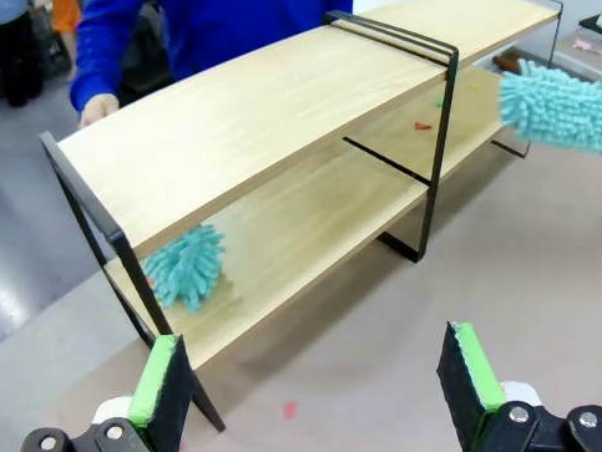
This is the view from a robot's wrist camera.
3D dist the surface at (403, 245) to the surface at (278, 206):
0.251 meters.
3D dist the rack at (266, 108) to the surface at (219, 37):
0.418 meters.
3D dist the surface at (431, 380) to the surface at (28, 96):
3.424 meters.
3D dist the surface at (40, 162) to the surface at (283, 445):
2.500 meters.
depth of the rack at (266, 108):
0.430 meters.
